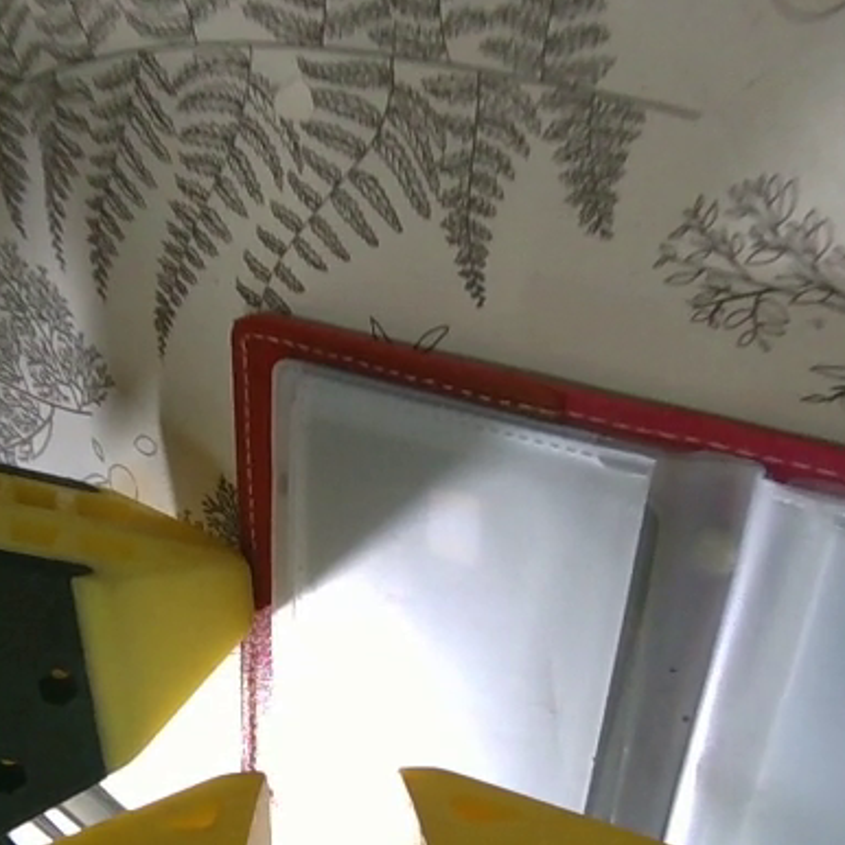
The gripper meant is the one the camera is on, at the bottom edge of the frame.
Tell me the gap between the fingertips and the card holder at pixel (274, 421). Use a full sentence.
The card holder at pixel (274, 421) lies roughly 0.072m from the fingertips.
